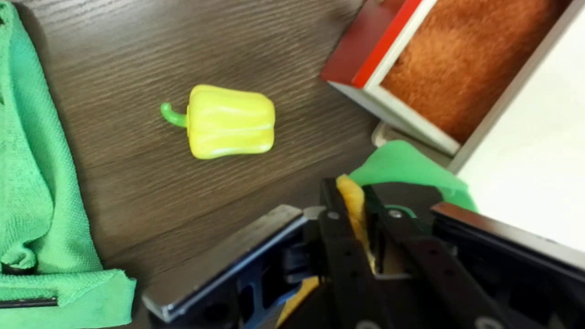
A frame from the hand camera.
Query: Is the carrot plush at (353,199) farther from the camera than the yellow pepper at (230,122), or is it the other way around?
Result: The yellow pepper sits farther back.
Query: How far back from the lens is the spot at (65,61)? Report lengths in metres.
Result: Depth: 0.235 metres.
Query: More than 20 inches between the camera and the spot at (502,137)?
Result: no
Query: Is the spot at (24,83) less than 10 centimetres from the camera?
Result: no
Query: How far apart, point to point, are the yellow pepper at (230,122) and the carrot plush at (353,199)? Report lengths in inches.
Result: I get 4.3 inches.
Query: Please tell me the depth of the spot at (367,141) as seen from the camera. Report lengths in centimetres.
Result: Its depth is about 27.9 centimetres.
